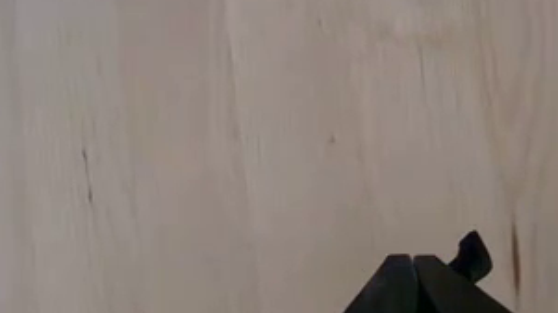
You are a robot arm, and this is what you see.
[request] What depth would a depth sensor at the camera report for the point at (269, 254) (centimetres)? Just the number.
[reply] 23.2
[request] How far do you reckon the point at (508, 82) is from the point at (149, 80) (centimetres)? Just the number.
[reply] 14.2
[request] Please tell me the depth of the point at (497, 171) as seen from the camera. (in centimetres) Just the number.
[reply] 21.6
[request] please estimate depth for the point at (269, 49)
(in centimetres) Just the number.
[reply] 24.2
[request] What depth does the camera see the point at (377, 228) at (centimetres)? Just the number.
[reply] 22.4
